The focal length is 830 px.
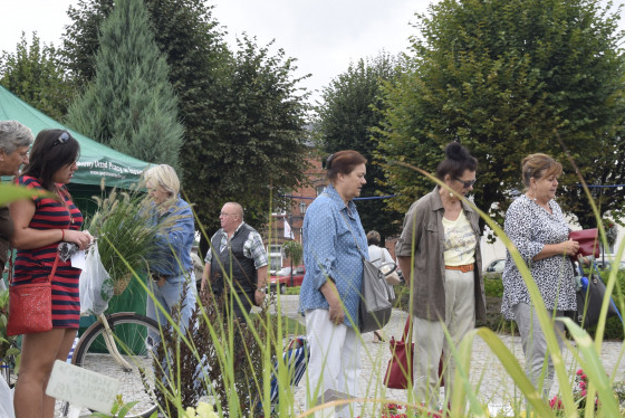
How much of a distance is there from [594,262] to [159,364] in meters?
1.37

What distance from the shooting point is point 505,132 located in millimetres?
17539

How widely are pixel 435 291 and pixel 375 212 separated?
2891 cm

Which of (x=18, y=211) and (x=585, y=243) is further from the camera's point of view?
(x=585, y=243)

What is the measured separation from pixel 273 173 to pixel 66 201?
17.6 metres

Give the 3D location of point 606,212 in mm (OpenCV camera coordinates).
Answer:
(7762, 105, 21853)

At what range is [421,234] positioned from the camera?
15.9 ft

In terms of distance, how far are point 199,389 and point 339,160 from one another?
2236 millimetres

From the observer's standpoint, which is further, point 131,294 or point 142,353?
point 131,294

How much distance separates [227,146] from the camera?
21.9m

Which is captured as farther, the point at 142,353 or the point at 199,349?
the point at 142,353

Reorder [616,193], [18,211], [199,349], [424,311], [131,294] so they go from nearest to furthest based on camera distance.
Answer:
[199,349], [18,211], [424,311], [131,294], [616,193]

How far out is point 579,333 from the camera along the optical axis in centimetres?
87

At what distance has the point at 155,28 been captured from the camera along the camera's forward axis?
2157 centimetres

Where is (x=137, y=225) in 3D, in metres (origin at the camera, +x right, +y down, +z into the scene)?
(-1.04, 0.10, 4.94)

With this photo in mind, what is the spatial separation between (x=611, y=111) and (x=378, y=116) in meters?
17.3

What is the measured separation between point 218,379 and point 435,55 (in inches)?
649

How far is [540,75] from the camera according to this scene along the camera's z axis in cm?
1769

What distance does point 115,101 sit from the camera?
19835 mm

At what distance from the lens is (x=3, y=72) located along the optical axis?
27917mm

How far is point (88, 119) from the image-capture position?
20011mm

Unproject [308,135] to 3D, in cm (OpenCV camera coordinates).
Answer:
(-11, -212, 2412)

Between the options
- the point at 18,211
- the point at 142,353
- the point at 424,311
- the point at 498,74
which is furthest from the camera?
the point at 498,74
